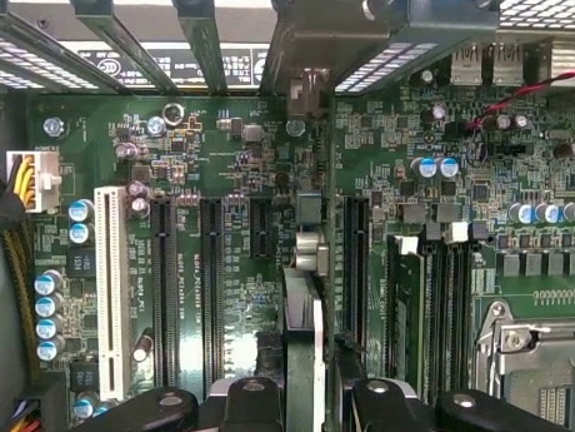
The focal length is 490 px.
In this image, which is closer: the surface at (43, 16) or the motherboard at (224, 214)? The closer one is the surface at (43, 16).
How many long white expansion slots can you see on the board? There is one long white slot.
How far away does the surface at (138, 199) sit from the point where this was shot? It's about 20.0 cm away.
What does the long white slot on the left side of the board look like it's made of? It looks like it's made of plastic.
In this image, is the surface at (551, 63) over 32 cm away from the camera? No.
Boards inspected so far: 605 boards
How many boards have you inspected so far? I have inspected 605 boards so far.
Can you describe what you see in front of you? I see the inside of a computer case with a green circuit board full of slots, capacitors and connectors, and dark gripper fingers reaching in from the bottom edge.
